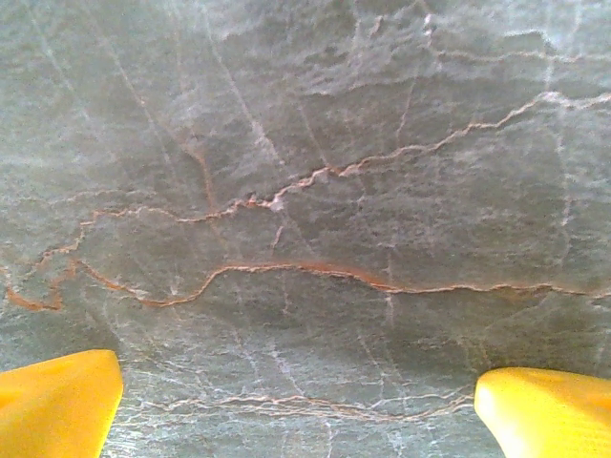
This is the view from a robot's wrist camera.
Estimate the camera's range to the bench @ <305, 191>. Answer in cm.
7.1 centimeters.
What's the depth of the spot at pixel <604, 149> in this frame, in cm?
6.2 centimeters.
So how far away from us is the spot at pixel <106, 283> in this picture, in cm?
8.5 centimeters.
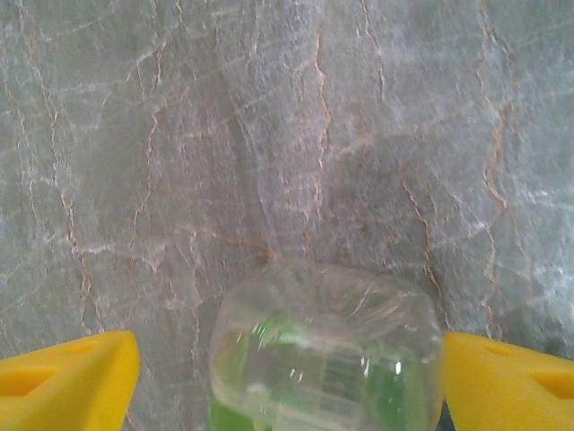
Estimate the camera's range to the green label @ <327, 360>. Answer in cm.
9.1 centimeters.
What's the depth of the spot at pixel <51, 389> in this frame, in cm?
6.2 centimeters.
So how far away from us is the spot at pixel <213, 203> in this picture, in cm?
13.8 centimeters.
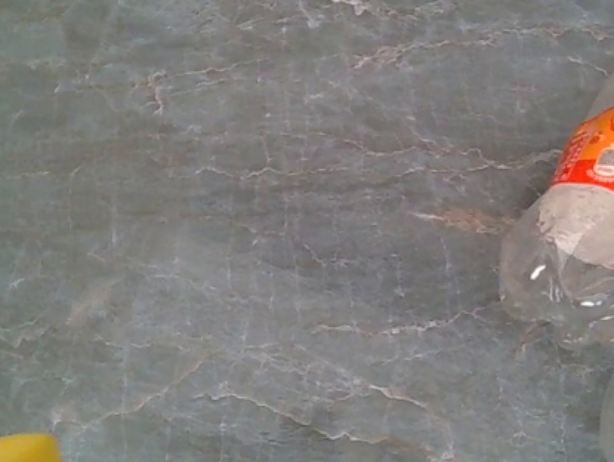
Estimate the camera's range to the spot at pixel <429, 344>. Answer in cm.
23.9 centimeters.
What's the depth of the spot at pixel <27, 138> in this frame, in cm?
26.9 centimeters.
So how far away from us is the spot at pixel <338, 30> in this picture, in cm?
29.2 centimeters.
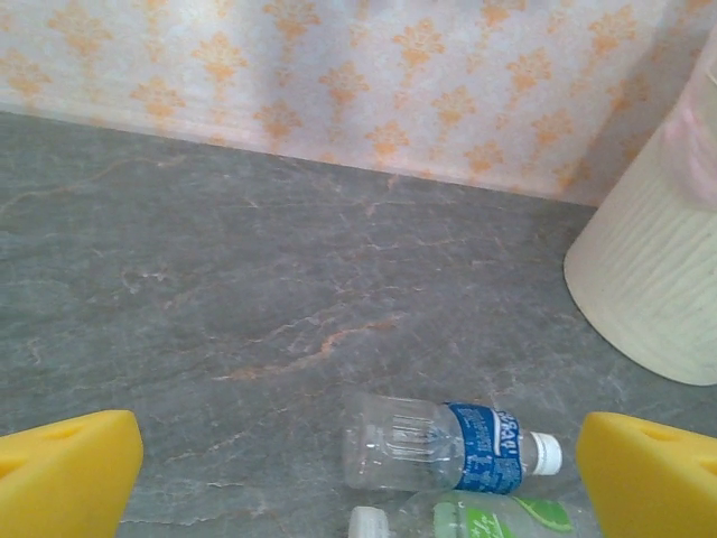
Estimate the camera's range to the back wall @ <336, 79>. Answer in cm.
51.6 centimeters.
What's the depth of the bin @ <661, 280> in this frame, in cm?
41.3 centimeters.
So how far away from us is the spot at pixel <528, 163> in this picture, in cm?
62.5 centimeters.
